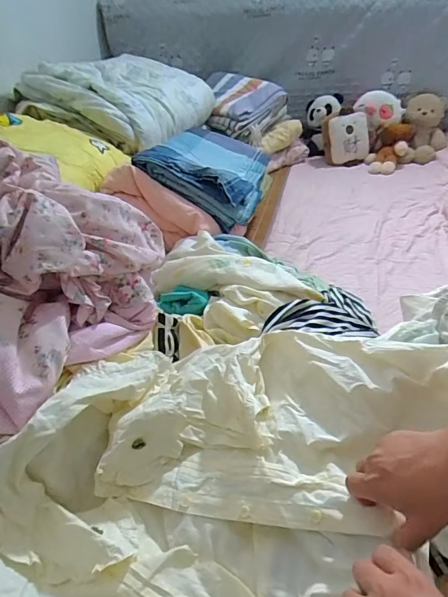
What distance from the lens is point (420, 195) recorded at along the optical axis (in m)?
1.304

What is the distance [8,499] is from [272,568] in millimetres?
304

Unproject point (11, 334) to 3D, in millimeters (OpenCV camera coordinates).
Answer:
(-254, 43, 480)

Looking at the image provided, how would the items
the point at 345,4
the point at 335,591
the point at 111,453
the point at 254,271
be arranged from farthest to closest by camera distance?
the point at 345,4 → the point at 254,271 → the point at 111,453 → the point at 335,591

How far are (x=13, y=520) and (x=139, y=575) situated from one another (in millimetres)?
158

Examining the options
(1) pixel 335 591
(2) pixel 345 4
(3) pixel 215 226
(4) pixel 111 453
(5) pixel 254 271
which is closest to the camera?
(1) pixel 335 591

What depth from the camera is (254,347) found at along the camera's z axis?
24.00 inches

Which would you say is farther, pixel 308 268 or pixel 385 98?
pixel 385 98

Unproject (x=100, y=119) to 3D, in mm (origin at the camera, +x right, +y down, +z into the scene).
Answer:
(-323, -467, 1046)

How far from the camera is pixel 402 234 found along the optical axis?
112.1cm

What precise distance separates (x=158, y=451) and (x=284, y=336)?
23.7 cm

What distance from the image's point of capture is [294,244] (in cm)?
110.5

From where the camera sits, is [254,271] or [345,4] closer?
[254,271]

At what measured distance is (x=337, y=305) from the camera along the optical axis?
30.90 inches

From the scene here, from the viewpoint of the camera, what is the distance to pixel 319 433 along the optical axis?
0.493 m

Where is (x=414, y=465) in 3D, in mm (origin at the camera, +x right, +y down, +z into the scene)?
(171, 150, 361)

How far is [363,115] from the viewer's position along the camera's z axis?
4.873 feet

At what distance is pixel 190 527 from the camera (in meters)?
0.468

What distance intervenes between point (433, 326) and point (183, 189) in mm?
597

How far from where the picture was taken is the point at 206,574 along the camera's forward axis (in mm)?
440

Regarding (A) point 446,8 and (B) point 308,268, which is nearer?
(B) point 308,268

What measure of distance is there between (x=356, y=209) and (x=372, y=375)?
86.8 centimetres

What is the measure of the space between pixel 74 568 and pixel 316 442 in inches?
12.32
